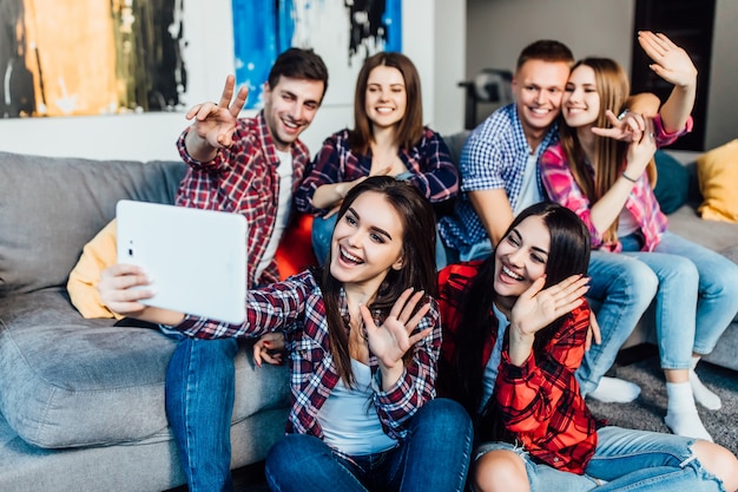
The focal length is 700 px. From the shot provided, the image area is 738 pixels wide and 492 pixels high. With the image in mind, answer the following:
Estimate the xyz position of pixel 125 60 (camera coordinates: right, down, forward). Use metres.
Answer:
(-0.94, -0.71, 2.69)

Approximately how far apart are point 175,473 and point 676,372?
4.53ft

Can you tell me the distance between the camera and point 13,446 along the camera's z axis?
59.3 inches

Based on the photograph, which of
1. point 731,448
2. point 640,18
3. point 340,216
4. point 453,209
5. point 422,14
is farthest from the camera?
point 640,18

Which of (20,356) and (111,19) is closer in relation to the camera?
(20,356)

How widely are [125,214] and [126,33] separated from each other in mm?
1806

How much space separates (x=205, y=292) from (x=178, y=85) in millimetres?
1981

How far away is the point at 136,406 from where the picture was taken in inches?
59.3

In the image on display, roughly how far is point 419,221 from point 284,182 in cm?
72

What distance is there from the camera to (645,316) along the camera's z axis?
7.32ft

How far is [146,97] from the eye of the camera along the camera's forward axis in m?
2.77

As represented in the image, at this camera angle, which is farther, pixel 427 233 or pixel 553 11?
pixel 553 11

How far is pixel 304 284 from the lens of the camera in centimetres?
151

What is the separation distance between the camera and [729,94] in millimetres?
4707

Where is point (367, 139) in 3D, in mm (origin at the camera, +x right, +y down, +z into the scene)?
(-6, -337, 2209)

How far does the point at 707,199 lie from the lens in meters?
2.85

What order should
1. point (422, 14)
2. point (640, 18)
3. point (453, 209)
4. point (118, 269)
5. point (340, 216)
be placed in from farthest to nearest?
point (640, 18) → point (422, 14) → point (453, 209) → point (340, 216) → point (118, 269)

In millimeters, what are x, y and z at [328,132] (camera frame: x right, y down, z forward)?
(-199, -554, 3406)

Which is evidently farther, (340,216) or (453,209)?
(453,209)

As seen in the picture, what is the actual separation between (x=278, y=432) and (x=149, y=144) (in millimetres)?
1563

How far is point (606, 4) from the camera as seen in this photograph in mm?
5586

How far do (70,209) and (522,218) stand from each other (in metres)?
1.33

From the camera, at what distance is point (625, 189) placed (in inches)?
78.4
